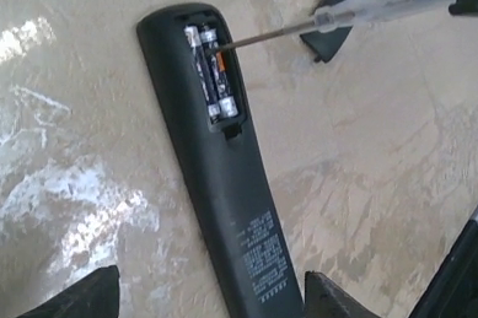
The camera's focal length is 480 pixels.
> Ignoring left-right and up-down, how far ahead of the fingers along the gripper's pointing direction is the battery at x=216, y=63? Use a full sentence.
The remaining forward travel before the fingers are even with the battery at x=216, y=63 is 124 mm.
